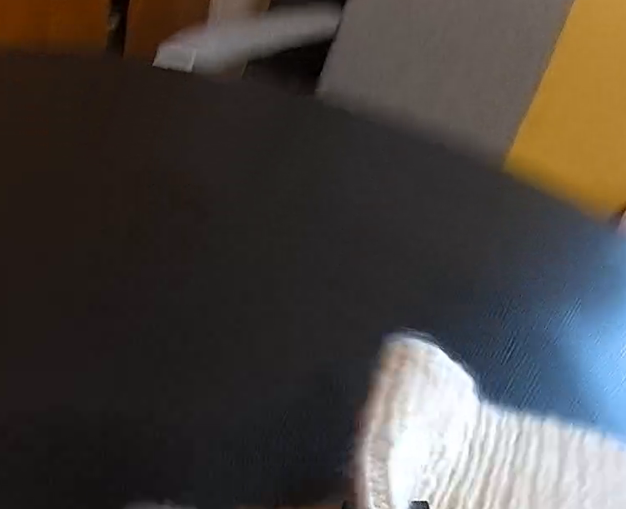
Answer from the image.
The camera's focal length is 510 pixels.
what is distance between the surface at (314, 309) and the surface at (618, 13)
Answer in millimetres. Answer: 716
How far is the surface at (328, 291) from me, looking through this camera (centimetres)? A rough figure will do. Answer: 21
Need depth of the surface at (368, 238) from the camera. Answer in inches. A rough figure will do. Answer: 10
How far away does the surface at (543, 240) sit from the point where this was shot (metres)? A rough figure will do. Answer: 0.30
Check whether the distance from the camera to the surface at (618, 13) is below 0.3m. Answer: Nope
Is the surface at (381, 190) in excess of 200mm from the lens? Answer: Yep
